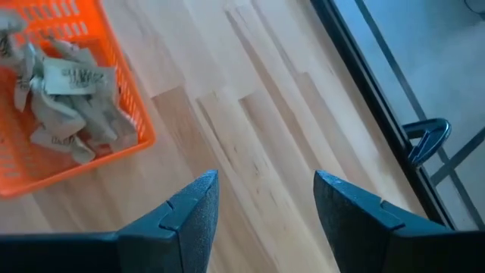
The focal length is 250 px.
The orange bin at <71, 20> lies at roughly 230mm from the camera.
From where the picture was taken, the stray packet at <73, 78> is about 218mm away.
The stray packet at <73, 78> has a width of 30mm.
